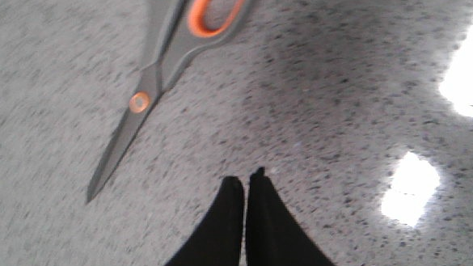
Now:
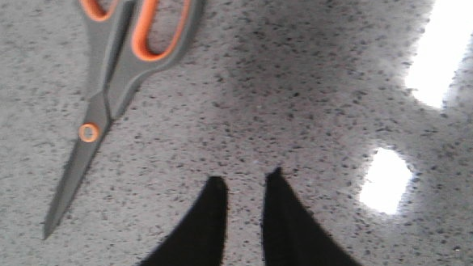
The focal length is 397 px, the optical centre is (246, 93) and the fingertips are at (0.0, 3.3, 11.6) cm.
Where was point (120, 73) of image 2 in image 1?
[175, 46]
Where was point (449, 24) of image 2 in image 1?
out of view
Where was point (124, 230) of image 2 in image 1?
[163, 200]
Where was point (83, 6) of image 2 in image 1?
out of view
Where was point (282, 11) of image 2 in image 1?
out of view
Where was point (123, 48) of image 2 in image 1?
[180, 21]
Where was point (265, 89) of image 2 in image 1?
[314, 73]
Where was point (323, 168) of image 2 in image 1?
[366, 156]
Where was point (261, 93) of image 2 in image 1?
[309, 76]
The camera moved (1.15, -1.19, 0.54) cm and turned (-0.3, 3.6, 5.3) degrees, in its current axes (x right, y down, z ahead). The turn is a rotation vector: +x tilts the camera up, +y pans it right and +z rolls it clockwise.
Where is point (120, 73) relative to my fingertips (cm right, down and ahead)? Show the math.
Same point in image 1: (175, 46)
Lens distortion: small
Corrected for the turn = (175, 46) rotated by (0.3, -3.6, -5.3) degrees = (145, 51)
Parallax in x = 145 − 120 = 25 px
Pixels from centre = 145 − 246 = -101 px
Depth = (focal length × move right − pixels from centre × move ahead) ÷ parallax = (397 × 1.15 − (-101) × 0.54) ÷ 25 = (456.55 − (-54.54)) ÷ 25 = 511.09 ÷ 25 = 20.4 cm
Right of the camera = (x − centre x) × depth ÷ focal length = (120 − 246) × 20.4 ÷ 397 = -6.5 cm
Down from the camera = (y − centre y) × depth ÷ focal length = (73 − 93) × 20.4 ÷ 397 = -1.0 cm
Offset = (right, down, depth) − fingertips = (-6.5, -1.0, 20.4) − (0.0, 3.3, 11.6) = (-6.5, -4.3, 8.8) cm
Between the fingers? no
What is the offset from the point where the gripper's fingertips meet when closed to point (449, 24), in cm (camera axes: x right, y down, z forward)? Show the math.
Same point in image 1: out of view, so can't triangulate
Estimated depth ≈ 17.4 cm
Right of the camera = (x − centre x) × depth ÷ focal length = (449 − 246) × 17.4 ÷ 397 = 8.9 cm
Down from the camera = (y − centre y) × depth ÷ focal length = (24 − 93) × 17.4 ÷ 397 = -3.0 cm
Offset = (right, down, depth) − fingertips = (8.9, -3.0, 17.4) − (0.0, 3.3, 11.6) = (8.9, -6.3, 5.8) cm
Between the fingers? no
